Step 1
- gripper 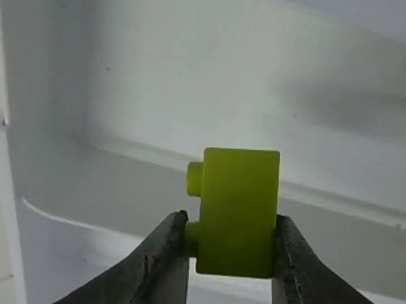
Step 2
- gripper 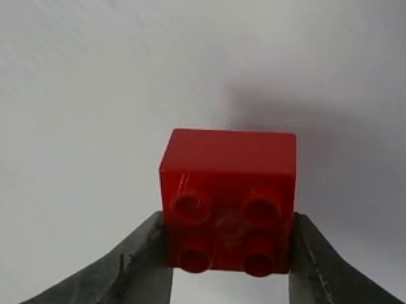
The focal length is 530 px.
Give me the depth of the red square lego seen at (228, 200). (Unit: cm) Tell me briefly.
Somewhere near 12.5 cm.

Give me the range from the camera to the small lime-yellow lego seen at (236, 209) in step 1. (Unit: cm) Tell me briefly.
Approximately 13.8 cm.

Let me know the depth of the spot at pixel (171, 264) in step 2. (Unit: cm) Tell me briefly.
13.6 cm or so.

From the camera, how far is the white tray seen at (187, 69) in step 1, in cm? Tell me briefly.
Around 17.8 cm.

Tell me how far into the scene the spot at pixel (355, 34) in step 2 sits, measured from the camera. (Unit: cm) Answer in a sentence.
The camera is 12.6 cm from the spot at pixel (355, 34) in step 2.

